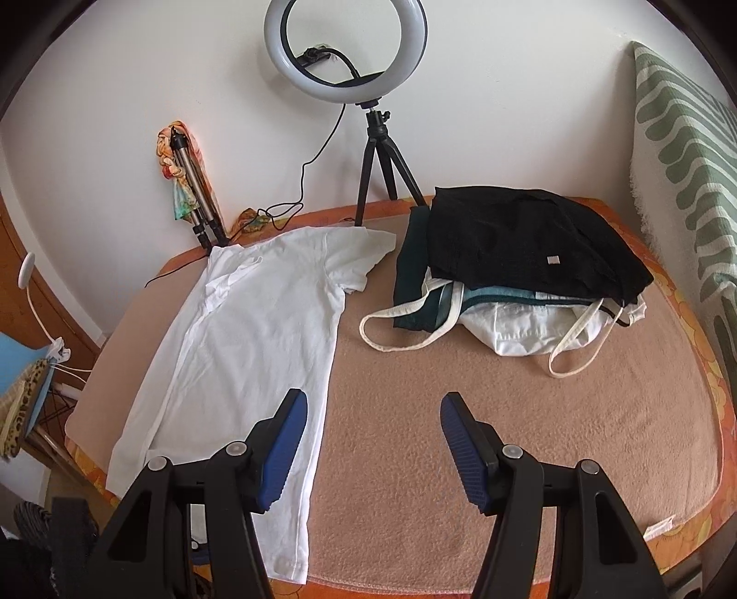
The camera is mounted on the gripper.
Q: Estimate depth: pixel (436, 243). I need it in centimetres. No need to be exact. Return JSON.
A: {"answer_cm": 28}
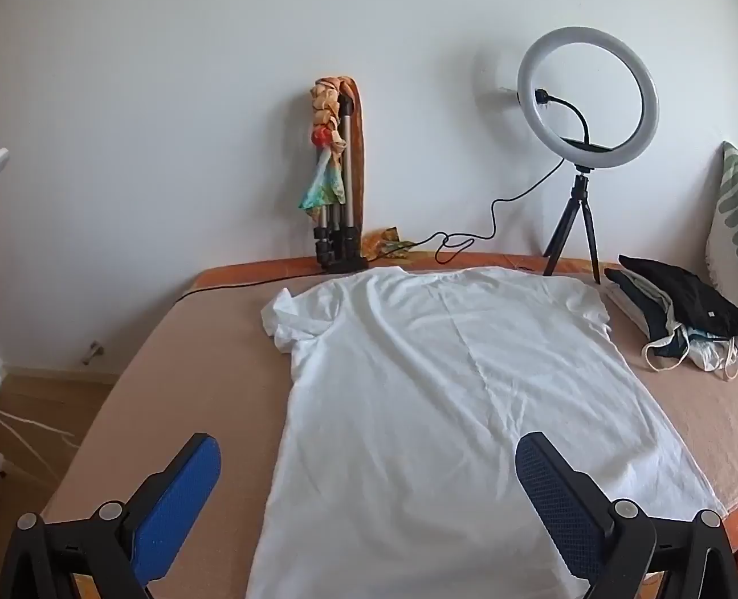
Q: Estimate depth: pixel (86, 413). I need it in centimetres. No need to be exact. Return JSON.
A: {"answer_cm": 69}
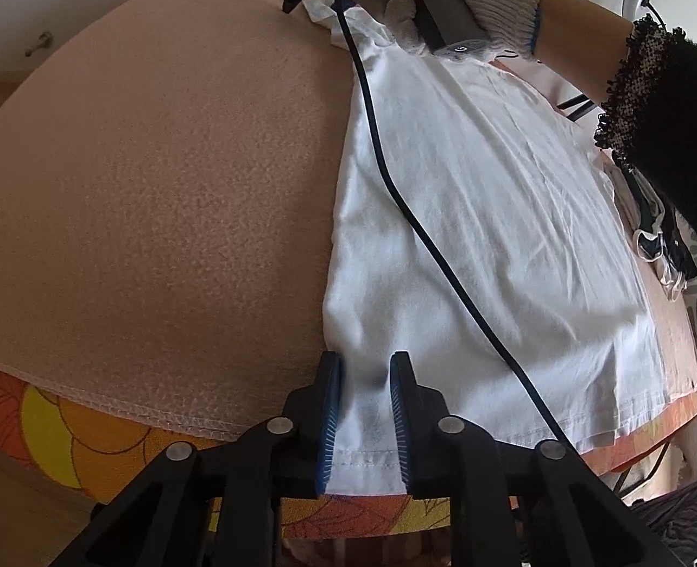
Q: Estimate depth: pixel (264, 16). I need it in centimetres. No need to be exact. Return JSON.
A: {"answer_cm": 22}
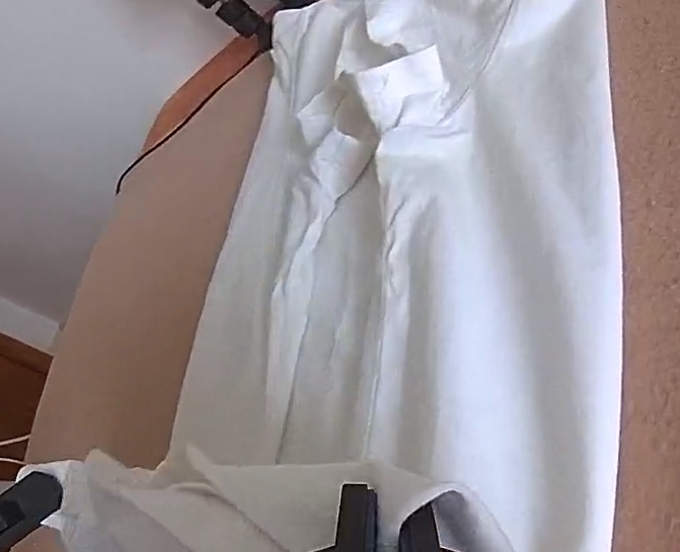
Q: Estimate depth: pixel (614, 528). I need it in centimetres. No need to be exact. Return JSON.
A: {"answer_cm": 14}
